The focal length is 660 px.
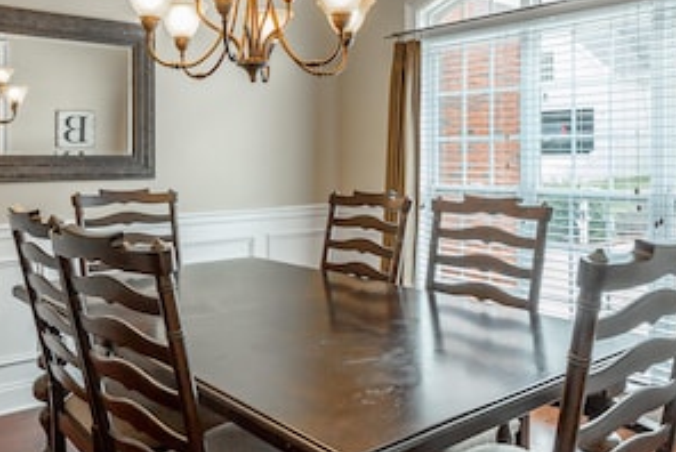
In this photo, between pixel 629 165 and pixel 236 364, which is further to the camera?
pixel 629 165

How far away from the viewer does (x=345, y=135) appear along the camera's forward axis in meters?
4.56

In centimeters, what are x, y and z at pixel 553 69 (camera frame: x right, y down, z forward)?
(112, -82, 345)

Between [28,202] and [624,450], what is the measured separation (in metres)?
2.97

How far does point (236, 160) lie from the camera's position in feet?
13.6

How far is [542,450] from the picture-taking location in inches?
113

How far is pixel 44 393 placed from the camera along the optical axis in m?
2.40

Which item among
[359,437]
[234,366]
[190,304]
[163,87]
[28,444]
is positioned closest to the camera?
[359,437]

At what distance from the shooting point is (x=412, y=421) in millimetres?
1331

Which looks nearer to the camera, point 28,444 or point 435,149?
point 28,444

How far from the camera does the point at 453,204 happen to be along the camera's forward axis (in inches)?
101

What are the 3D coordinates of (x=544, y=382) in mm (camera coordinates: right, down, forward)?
(455, 340, 1540)

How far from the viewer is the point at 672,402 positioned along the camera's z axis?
4.84 feet

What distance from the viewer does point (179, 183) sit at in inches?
153

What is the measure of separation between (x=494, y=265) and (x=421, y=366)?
34.9 inches

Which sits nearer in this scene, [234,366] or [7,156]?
[234,366]

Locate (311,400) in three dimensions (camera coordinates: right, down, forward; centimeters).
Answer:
(-6, 36, 142)

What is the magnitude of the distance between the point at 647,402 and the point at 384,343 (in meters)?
0.66

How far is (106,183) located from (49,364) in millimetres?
1716

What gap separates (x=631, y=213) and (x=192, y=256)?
239cm

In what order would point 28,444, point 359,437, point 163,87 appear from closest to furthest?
point 359,437, point 28,444, point 163,87

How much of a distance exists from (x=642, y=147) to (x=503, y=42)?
0.97 meters

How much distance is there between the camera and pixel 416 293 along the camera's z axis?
241 cm
